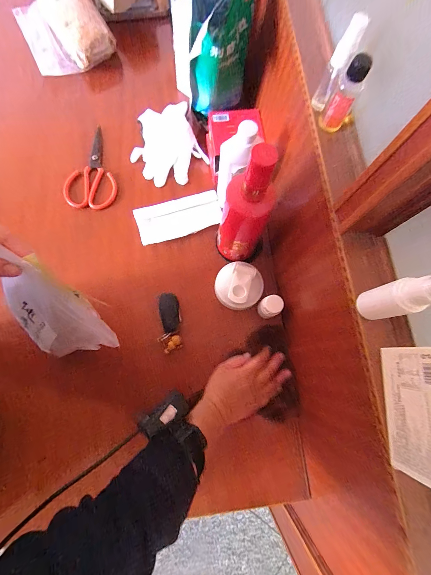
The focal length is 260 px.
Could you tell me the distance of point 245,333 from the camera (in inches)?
19.35

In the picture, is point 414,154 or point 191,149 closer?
point 414,154

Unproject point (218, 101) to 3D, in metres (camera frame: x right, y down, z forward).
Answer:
(0.005, -0.373, 0.526)

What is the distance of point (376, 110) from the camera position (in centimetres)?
29.6

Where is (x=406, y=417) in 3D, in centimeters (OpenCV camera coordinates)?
(16.6, 11.3, 22.7)

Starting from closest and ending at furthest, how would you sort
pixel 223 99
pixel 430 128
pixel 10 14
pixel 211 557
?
pixel 430 128, pixel 223 99, pixel 10 14, pixel 211 557

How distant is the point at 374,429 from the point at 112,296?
44.5cm

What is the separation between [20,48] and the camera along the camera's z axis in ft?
2.134

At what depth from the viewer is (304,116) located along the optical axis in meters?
0.352

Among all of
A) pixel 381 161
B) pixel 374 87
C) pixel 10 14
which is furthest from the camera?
pixel 10 14

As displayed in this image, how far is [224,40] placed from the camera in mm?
408

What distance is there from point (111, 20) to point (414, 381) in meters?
0.966

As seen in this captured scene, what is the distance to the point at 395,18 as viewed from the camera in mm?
253

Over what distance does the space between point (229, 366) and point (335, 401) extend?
0.565 feet

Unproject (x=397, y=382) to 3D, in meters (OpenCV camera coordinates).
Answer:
(0.167, 0.087, 0.239)

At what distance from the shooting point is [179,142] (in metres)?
0.546

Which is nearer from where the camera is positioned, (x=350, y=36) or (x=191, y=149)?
(x=350, y=36)

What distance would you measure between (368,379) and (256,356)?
0.209 meters

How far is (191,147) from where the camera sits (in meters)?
0.553

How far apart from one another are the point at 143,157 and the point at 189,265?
0.259 m

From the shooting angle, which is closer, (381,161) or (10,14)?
(381,161)

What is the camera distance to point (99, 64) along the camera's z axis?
619mm

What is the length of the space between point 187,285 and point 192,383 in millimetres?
180
